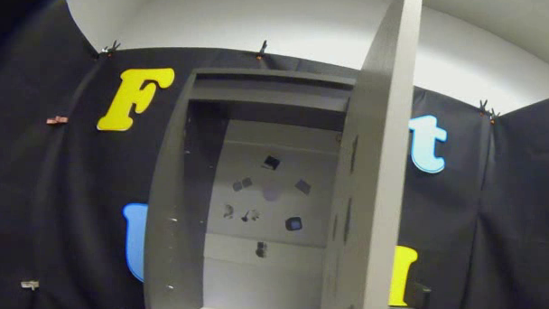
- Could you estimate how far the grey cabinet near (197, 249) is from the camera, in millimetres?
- Roughly 729 millimetres from the viewpoint.
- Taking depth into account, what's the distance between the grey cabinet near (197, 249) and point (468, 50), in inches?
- Roughly 82.2 inches in a straight line.
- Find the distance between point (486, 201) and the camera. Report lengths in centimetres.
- It's roughly 119.8 centimetres from the lens.
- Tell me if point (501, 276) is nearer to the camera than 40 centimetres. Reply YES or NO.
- NO
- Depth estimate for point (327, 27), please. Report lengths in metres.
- Roughly 1.500 metres from the viewpoint.
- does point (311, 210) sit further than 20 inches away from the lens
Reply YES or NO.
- YES
